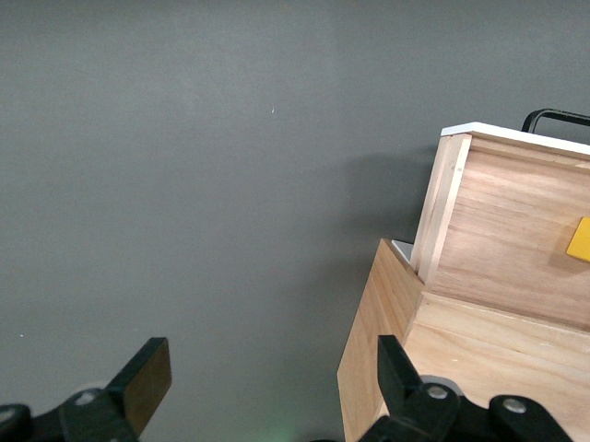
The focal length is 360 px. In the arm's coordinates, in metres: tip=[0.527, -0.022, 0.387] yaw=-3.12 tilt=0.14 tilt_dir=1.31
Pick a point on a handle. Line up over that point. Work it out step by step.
Handle: at (556, 114)
Where the gripper would land: (300, 208)
Gap right in the image ≈ 0.279 m
Gap up in the image ≈ 0.121 m
Image right, in the arm's axes = (cos(yaw), sin(yaw)) = (cos(-3.12), sin(-3.12)) = (-1.000, -0.022)
Image up, in the arm's axes = (-sin(yaw), cos(yaw)) = (0.022, -1.000)
Move = gap right × image right + gap up × image up = 0.279 × (-1.000, -0.022) + 0.121 × (0.022, -1.000) = (-0.276, -0.127) m
New position = tip + move = (0.527, -0.022) + (-0.276, -0.127) = (0.251, -0.149) m
Length of the move = √((-0.276)² + (-0.127)²) = 0.304 m
Already lined up (within 0.02 m)? 0.304 ≥ 0.02, so no
